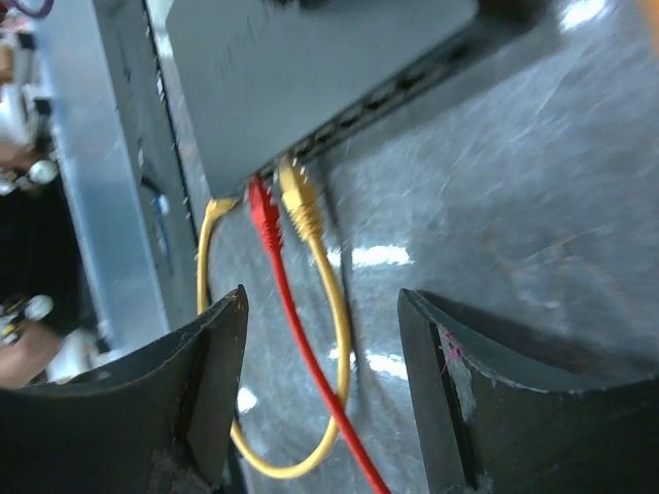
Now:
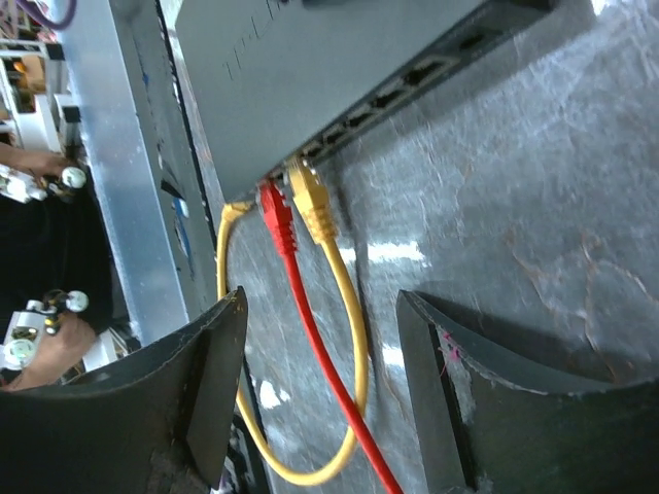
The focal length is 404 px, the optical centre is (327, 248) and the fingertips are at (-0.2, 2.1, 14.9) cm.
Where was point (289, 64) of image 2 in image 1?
[285, 66]
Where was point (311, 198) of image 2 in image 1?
[300, 195]
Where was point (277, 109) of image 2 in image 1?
[271, 109]
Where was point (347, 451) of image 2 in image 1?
[327, 444]
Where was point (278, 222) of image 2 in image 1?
[265, 219]
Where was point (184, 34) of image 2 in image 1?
[175, 31]
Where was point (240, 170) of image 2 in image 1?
[230, 166]
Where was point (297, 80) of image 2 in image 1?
[291, 82]
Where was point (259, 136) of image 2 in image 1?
[252, 134]
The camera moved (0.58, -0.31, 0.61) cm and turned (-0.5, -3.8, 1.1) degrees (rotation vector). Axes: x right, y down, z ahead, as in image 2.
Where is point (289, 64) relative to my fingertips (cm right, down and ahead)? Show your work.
In image 1: (285, 66)
Lens distortion: small
Without the rotation = (285, 66) rotated by (0.5, 3.8, -1.1) degrees = (308, 63)
Disparity in x = 308 - 289 = 19 px
Pixels from centre = 308 - 327 = -19 px
Depth = (focal length · move right - pixels from centre · move ahead) / disparity = (404 · 0.58 - (-19) · 0.61) / 19 = (234.32 - (-11.59)) / 19 = 245.91 / 19 = 12.9 cm
Right of the camera = (x - centre x) · depth / focal length = (289 - 327) · 12.9 / 404 = -1.2 cm
Down from the camera = (y - centre y) · depth / focal length = (64 - 248) · 12.9 / 404 = -5.9 cm
Offset = (right, down, depth) - fingertips = (-1.2, -5.9, 12.9) - (-0.2, 2.1, 14.9) = (-1.0, -8.0, -2.0) cm
Would closing now pinch that exact spot? no
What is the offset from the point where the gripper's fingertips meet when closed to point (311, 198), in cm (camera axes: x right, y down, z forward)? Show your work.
In image 1: (300, 195)
Lens distortion: small
Without the rotation = (300, 195) rotated by (0.5, 3.8, -1.1) degrees = (326, 192)
Disparity in x = 326 - 311 = 15 px
Pixels from centre = 326 - 327 = -1 px
Depth = (focal length · move right - pixels from centre · move ahead) / disparity = (404 · 0.58 - (-1) · 0.61) / 15 = (234.32 - (-0.61)) / 15 = 234.93 / 15 = 15.7 cm
Right of the camera = (x - centre x) · depth / focal length = (311 - 327) · 15.7 / 404 = -0.6 cm
Down from the camera = (y - centre y) · depth / focal length = (198 - 248) · 15.7 / 404 = -1.9 cm
Offset = (right, down, depth) - fingertips = (-0.6, -1.9, 15.7) - (-0.2, 2.1, 14.9) = (-0.4, -4.0, 0.8) cm
Would closing now pinch that exact spot? no
